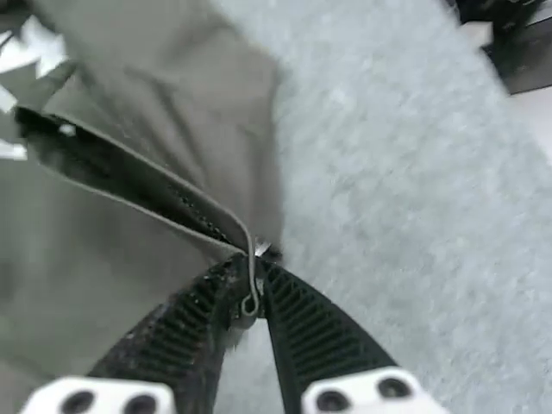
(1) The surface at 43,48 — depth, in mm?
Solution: approx. 178 millimetres
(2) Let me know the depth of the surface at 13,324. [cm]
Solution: approx. 17.3 centimetres
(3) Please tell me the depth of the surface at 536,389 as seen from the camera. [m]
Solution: approx. 0.318 metres
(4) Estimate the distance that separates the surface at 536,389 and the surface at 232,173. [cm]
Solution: approx. 31.5 centimetres
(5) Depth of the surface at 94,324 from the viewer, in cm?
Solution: approx. 18.0 centimetres
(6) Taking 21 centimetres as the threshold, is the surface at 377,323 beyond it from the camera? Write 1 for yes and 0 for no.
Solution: 1
